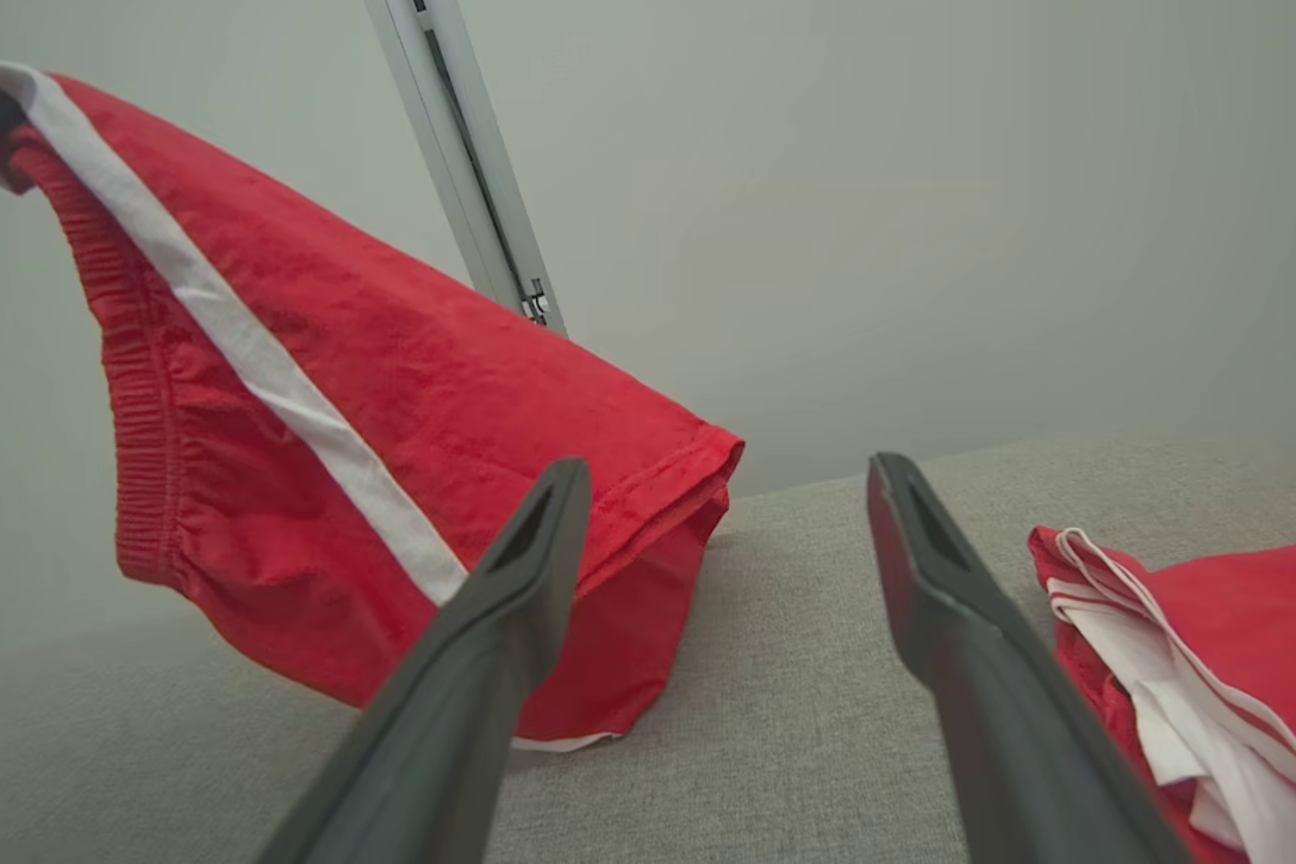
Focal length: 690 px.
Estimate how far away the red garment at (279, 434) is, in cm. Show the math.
True span ≈ 13.6 cm
Endpoints: (190, 599), (382, 246)
Apparent span = √((382 - 190)² + (599 - 246)²) = 402 px
Distance = focal length · true span / apparent span = 690 · 13.6 / 402 = 23.3 cm
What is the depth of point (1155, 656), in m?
0.23
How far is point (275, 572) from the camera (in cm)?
23.3
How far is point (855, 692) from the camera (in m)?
0.27
